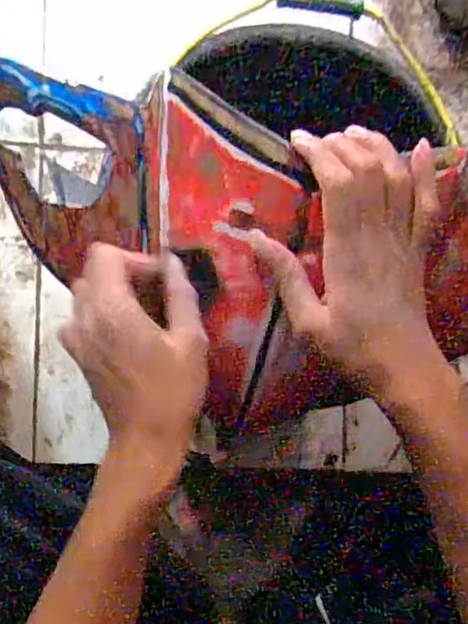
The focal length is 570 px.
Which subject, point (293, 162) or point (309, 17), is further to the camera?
point (309, 17)

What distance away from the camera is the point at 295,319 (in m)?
0.38

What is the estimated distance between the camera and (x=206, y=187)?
380 millimetres

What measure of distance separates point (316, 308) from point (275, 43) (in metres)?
0.29

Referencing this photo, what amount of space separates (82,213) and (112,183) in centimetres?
2.8

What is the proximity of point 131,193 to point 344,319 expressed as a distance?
0.523ft

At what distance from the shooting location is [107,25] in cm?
83.6

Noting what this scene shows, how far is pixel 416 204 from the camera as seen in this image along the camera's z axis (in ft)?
1.26

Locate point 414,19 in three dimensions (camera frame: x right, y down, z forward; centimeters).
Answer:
(24.2, -37.0, 93.4)

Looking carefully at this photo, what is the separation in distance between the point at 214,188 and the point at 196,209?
0.02 metres

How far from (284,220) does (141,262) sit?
91 mm

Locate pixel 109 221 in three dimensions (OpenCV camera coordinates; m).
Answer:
(-0.084, -0.052, 0.401)

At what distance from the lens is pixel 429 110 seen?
561 mm

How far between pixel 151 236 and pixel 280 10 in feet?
0.93

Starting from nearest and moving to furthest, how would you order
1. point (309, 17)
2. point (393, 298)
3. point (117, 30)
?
1. point (393, 298)
2. point (309, 17)
3. point (117, 30)

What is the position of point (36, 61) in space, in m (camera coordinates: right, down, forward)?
(-0.253, -0.294, 0.820)

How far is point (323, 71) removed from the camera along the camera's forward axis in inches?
22.44

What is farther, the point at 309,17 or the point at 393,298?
the point at 309,17

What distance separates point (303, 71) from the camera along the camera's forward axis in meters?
0.57

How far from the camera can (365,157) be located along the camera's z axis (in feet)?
1.21

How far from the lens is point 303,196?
37.4 cm

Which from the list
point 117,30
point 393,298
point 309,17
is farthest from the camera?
point 117,30

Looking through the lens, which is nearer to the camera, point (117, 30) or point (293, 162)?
point (293, 162)
